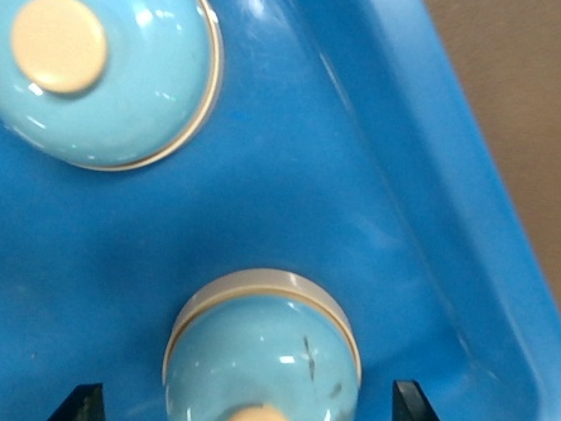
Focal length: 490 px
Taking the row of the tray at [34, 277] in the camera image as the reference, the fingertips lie below it.
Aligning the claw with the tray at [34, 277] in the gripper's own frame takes 2.8 in left and 1.5 in up.
